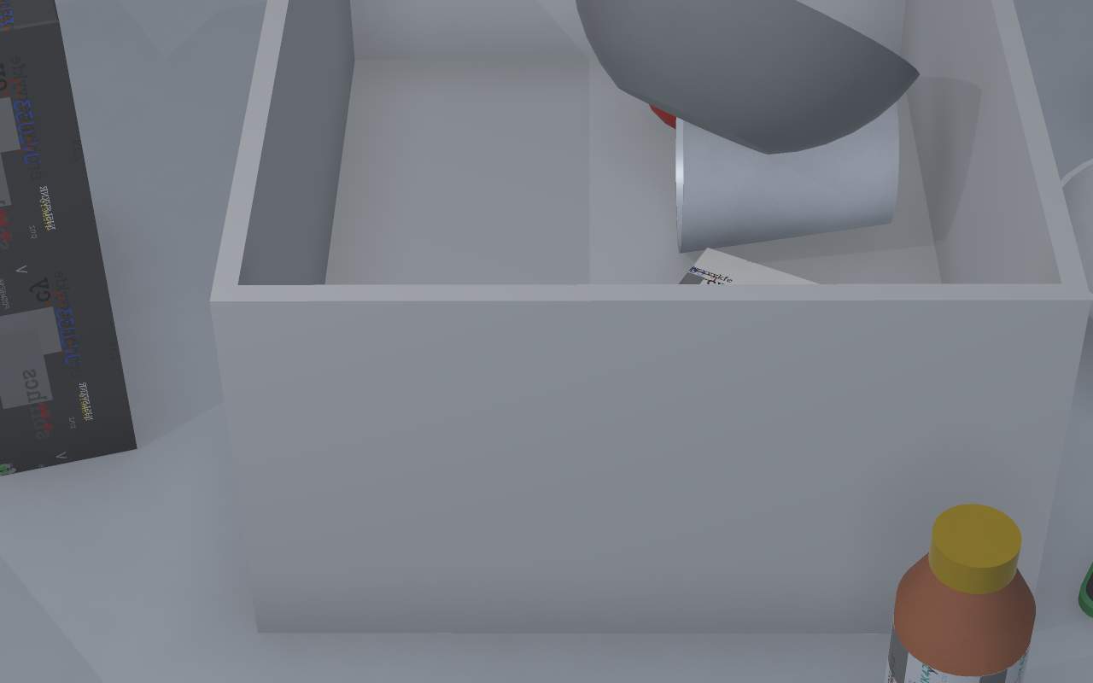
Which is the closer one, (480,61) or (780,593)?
(780,593)

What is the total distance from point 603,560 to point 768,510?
6.6 centimetres

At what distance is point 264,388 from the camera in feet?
2.62

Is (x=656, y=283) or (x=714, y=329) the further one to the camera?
(x=656, y=283)

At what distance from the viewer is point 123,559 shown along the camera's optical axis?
3.004 feet

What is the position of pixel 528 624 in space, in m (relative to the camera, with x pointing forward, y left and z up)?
(0.880, 0.007, -0.110)

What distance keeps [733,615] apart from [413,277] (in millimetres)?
254

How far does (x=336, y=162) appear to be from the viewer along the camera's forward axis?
1087 millimetres

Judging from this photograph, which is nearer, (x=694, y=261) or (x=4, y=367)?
(x=4, y=367)

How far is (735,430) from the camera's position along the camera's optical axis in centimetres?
81.0

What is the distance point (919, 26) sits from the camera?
1.10 metres

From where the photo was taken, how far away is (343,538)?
33.44 inches

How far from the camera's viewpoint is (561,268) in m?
1.05

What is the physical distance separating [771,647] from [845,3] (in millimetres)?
405

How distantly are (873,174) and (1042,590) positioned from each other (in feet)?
0.69

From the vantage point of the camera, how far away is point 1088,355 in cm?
100.1

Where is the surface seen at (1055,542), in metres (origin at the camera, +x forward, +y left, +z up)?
(0.916, -0.206, -0.081)
